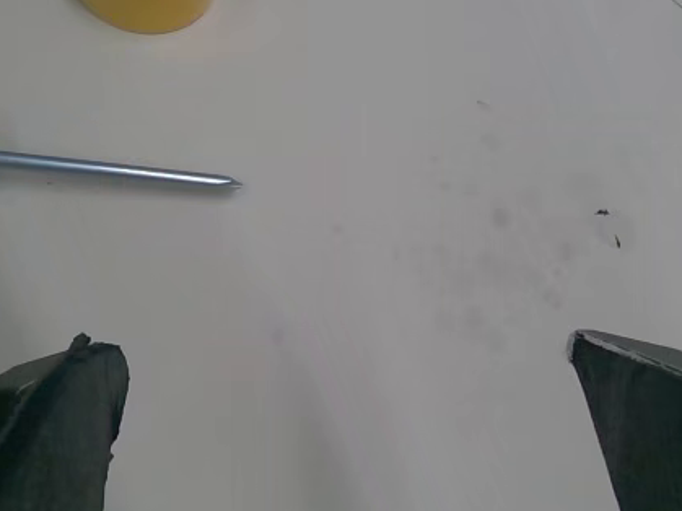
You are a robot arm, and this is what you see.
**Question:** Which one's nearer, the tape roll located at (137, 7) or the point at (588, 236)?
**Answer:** tape roll located at (137, 7)

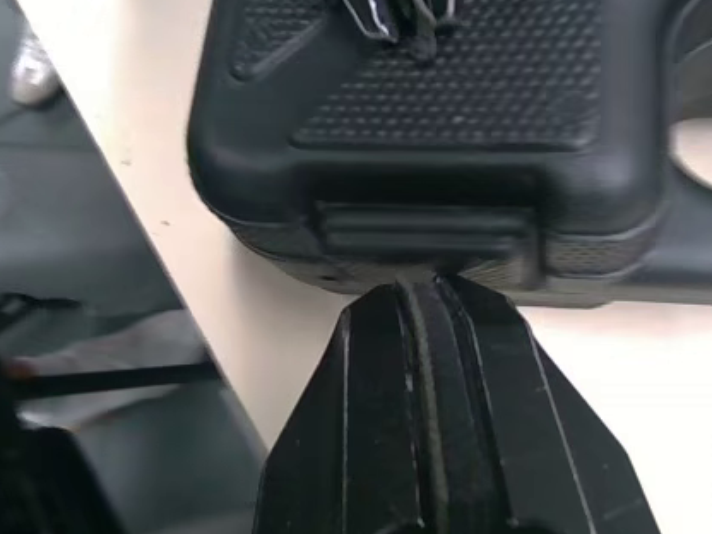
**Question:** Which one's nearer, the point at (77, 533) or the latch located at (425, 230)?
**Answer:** latch located at (425, 230)

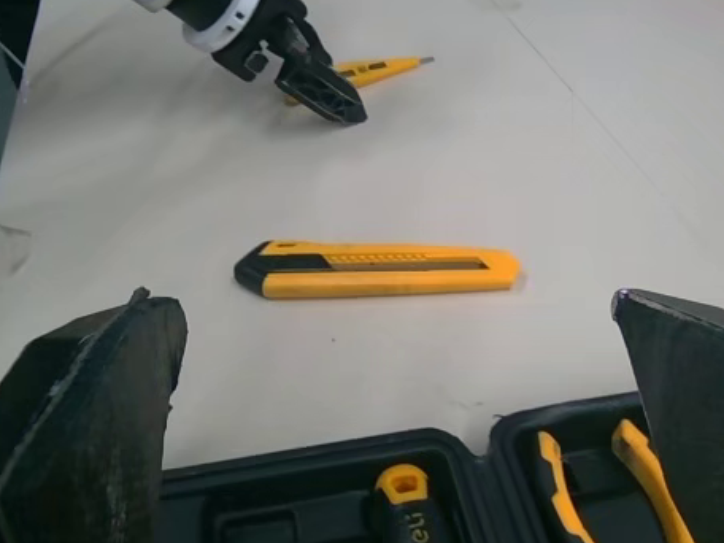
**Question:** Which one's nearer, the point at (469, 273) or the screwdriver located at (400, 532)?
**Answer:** screwdriver located at (400, 532)

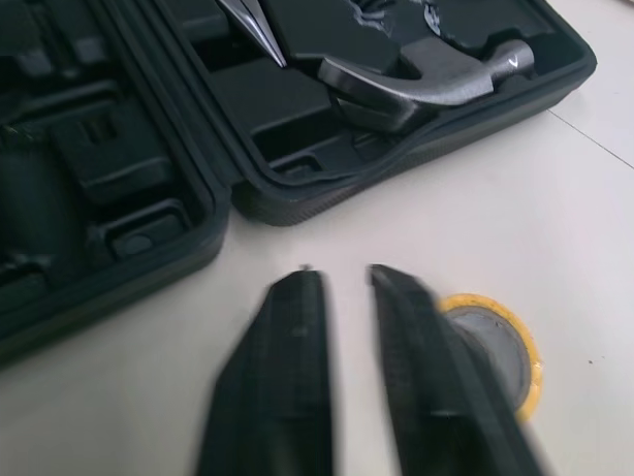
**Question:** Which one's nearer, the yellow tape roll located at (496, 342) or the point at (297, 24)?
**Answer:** yellow tape roll located at (496, 342)

